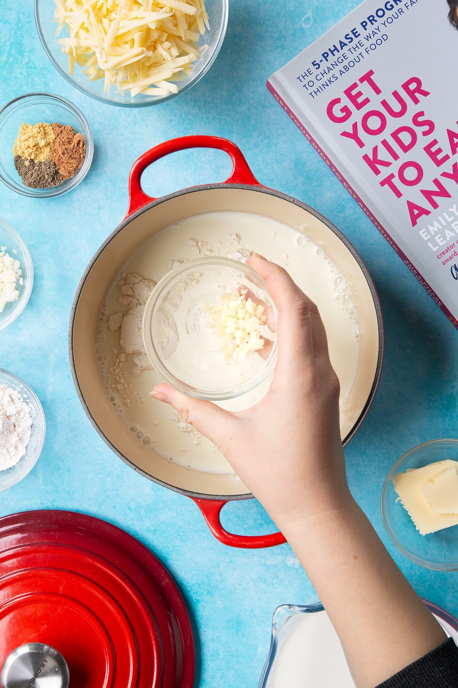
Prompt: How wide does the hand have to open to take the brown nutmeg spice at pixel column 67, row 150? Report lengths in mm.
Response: Approx. 29 mm

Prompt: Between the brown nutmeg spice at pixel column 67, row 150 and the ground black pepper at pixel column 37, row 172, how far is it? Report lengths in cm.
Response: Approx. 3.1 cm

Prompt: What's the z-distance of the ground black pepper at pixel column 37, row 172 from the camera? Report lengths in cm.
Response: Approx. 57.1 cm

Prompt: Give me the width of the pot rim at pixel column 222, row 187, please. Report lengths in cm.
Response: Approx. 22.9 cm

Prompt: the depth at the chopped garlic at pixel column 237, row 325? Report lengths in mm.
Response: Approx. 498 mm

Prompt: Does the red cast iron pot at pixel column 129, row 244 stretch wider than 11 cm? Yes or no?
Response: Yes

